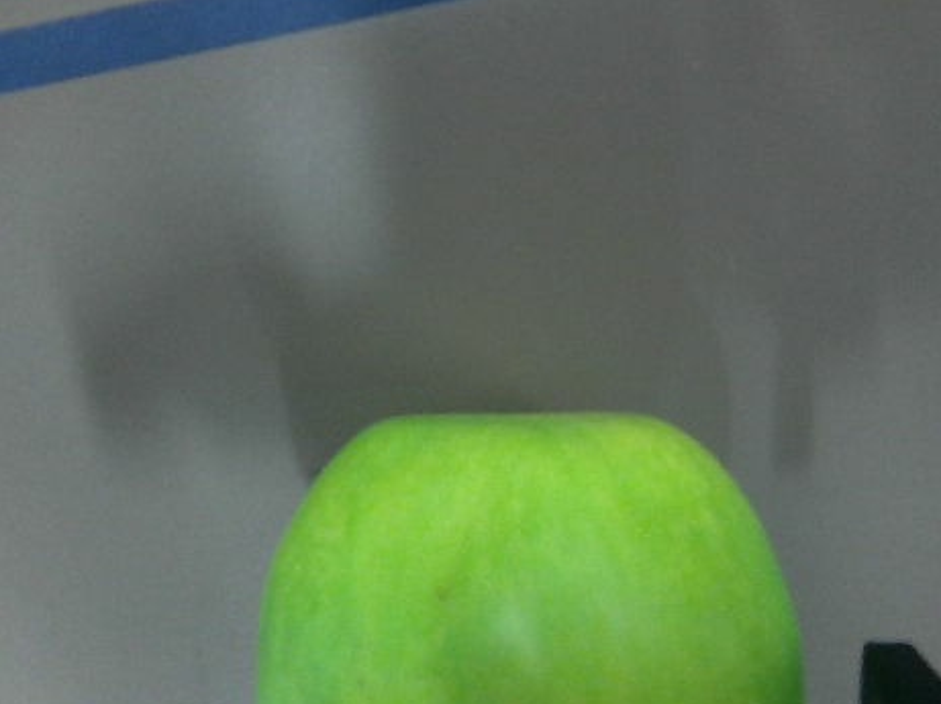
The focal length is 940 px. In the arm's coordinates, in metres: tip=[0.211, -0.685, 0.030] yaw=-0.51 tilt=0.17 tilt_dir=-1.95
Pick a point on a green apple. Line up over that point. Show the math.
Green apple: pixel (531, 615)
Going straight down, the gripper lands at: (552, 577)
Offset right in the picture ≈ -0.007 m
Offset up in the picture ≈ 0.026 m (measured in the arm's xy plane; from this camera angle, the point appears below the landing spot)
Picture right, in the arm's axes = (cos(yaw), sin(yaw)) = (cos(-0.51), sin(-0.51)) = (0.873, -0.488)
Picture up, in the arm's axes = (-sin(yaw), cos(yaw)) = (0.488, 0.873)
Move = offset right * picture right + offset up * picture up = -0.007 * (0.873, -0.488) + 0.026 * (0.488, 0.873) = (0.007, 0.026) m
Target = tip + move = (0.211, -0.685) + (0.007, 0.026) = (0.218, -0.659) m
Distance to move = sqrt(0.007^2 + 0.026^2) = 0.027 m
Lined up before moving (within 0.02 m)? 0.027 >= 0.02, so no
